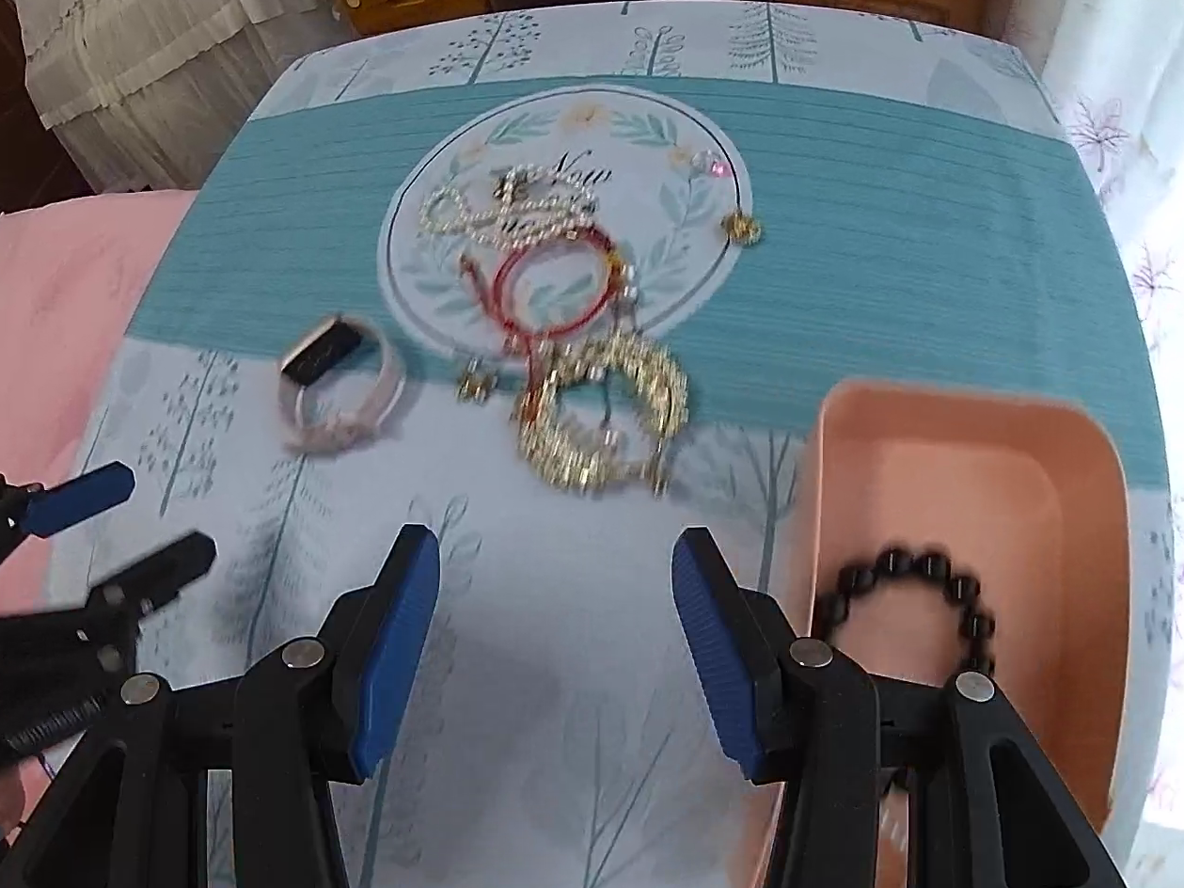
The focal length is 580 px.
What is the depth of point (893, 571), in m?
0.18
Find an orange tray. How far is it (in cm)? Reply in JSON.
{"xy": [1012, 483], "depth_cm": 18.3}
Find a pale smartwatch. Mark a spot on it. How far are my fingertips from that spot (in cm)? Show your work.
Where the fingertips would meet: pixel (559, 561), depth ≈ 12.9 cm
Pale smartwatch: pixel (339, 339), depth ≈ 27.7 cm
Ahead = object depth - fingertip depth = 27.7 - 12.9 = 14.8 cm
Right of the fingertips ≈ -11.1 cm
Down from the fingertips ≈ -6.9 cm
Total distance = √(ahead² + right² + down²) = √(14.8² + (-11.1)² + (-6.9)²) = 19.7 cm
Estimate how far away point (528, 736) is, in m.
0.20
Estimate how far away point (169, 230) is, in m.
0.63
